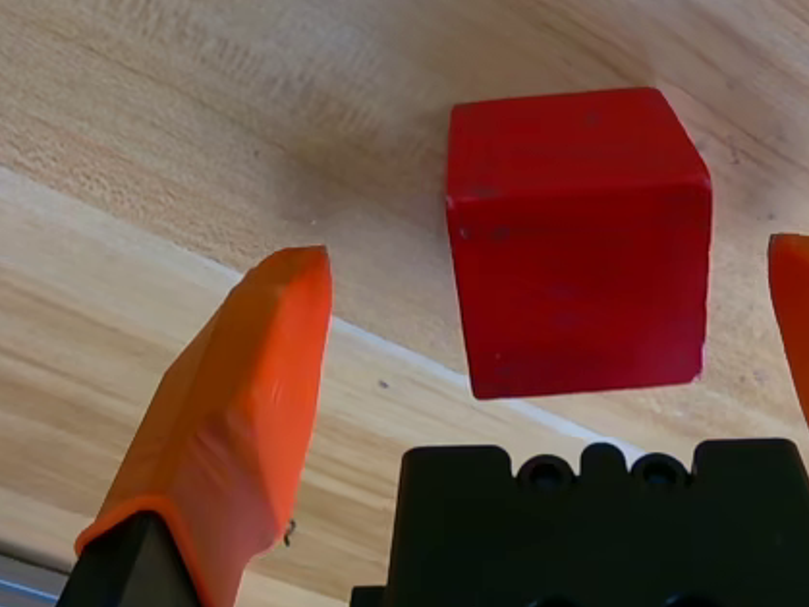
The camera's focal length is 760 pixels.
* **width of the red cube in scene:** 0.039 m
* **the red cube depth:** 0.111 m
